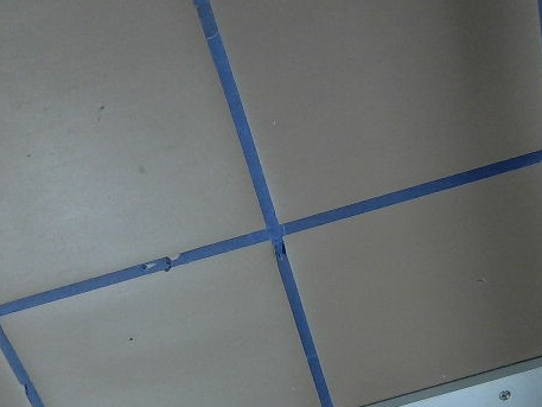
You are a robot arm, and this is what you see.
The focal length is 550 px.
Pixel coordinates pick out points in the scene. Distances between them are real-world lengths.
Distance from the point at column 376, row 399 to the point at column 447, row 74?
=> 11.6 in
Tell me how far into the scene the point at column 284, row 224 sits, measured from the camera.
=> 17.6 in
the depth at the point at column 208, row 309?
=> 18.5 in
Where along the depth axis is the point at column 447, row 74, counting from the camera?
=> 16.2 in
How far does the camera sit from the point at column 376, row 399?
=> 19.7 in
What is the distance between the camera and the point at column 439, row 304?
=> 18.6 in
